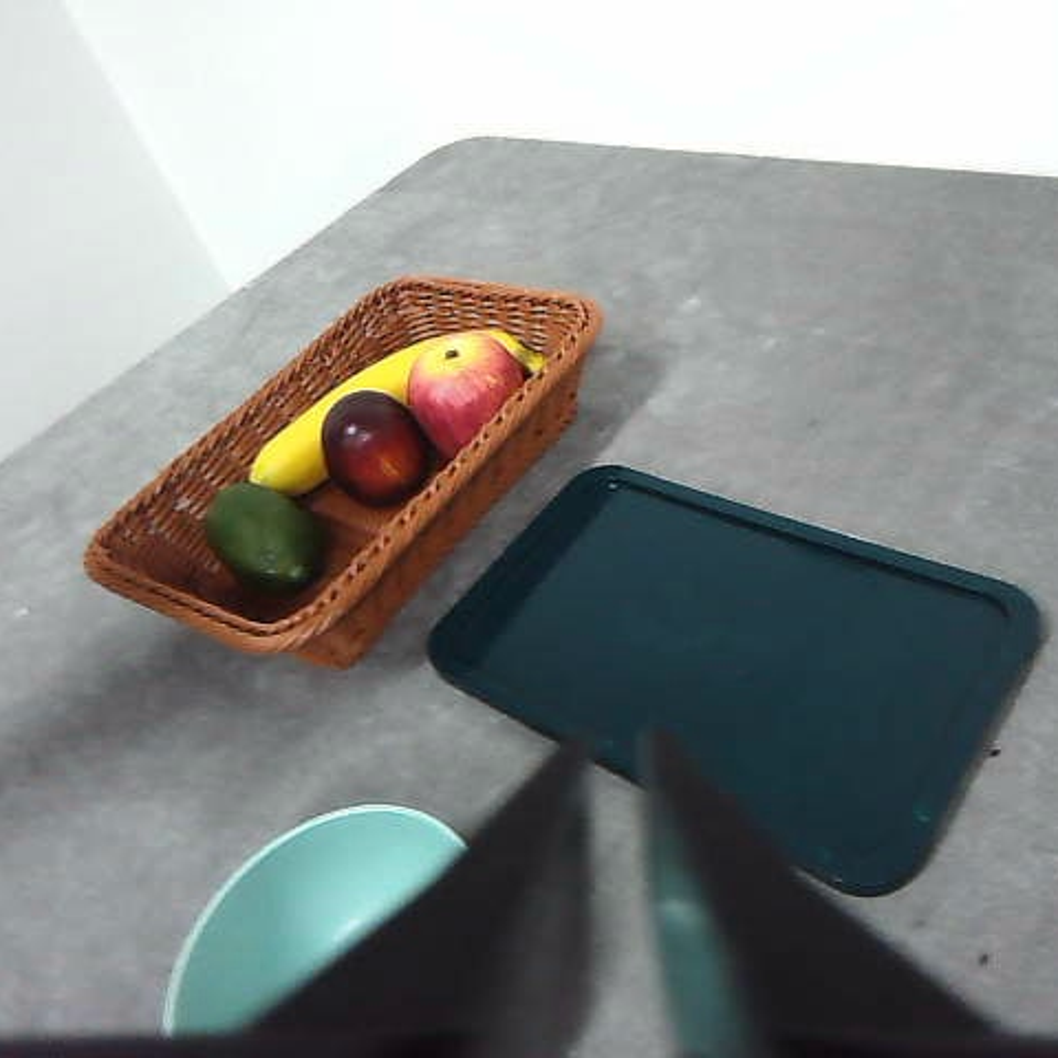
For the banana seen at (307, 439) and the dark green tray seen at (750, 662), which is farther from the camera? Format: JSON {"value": "banana"}
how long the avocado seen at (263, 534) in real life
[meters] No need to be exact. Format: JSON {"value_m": 0.08}
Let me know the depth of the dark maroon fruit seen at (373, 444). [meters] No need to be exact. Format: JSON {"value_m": 0.57}
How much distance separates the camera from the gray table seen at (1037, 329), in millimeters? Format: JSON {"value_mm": 599}
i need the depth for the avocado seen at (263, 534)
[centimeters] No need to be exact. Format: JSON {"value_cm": 56}
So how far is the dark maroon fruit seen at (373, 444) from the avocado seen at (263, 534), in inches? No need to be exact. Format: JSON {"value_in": 3}
